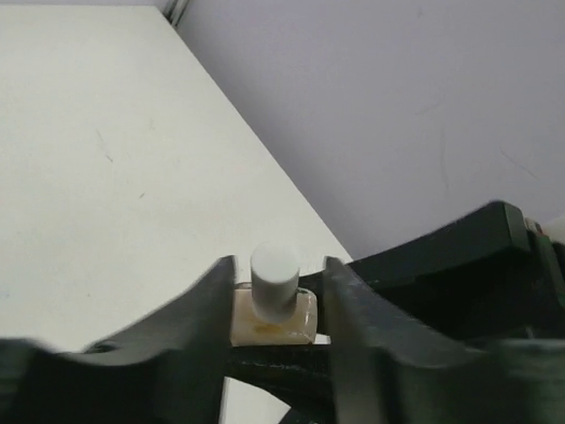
(1) Report the depth value at the spot at x=18, y=280.
a. 733 millimeters b. 256 millimeters c. 434 millimeters d. 1240 millimeters
Solution: c
(2) From the viewpoint of this shot, is the spot at x=403, y=103 under 2000 millimeters away?
a. Yes b. No
Solution: a
(3) please estimate depth for the spot at x=447, y=299
a. 80 millimeters b. 316 millimeters c. 40 millimeters d. 159 millimeters
Solution: d
(4) From where this photo was taken, how far away is the spot at x=341, y=144?
a. 1350 millimeters b. 750 millimeters
Solution: b
(5) Using depth, how far is the spot at x=18, y=280 from the spot at x=400, y=256?
a. 421 millimeters b. 241 millimeters
Solution: a
(6) In this picture, how far from the camera is the spot at x=164, y=19?
a. 372 millimeters b. 172 millimeters c. 80 millimeters d. 801 millimeters
Solution: d
